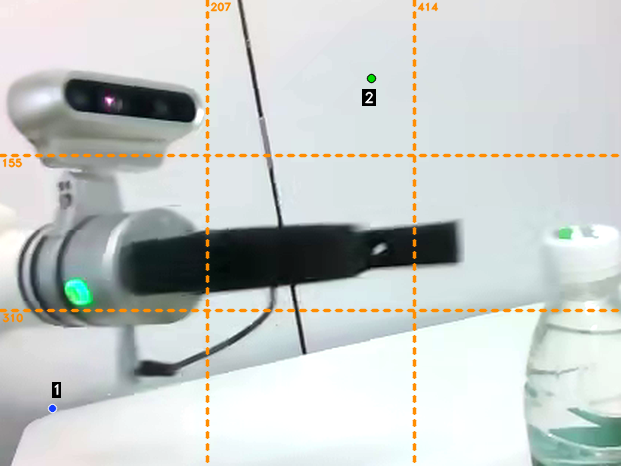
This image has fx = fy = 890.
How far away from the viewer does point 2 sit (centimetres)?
Approximately 75.7 centimetres
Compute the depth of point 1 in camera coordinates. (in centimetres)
Approximately 76.3 centimetres
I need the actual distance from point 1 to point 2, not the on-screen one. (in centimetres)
Approximately 38.3 centimetres
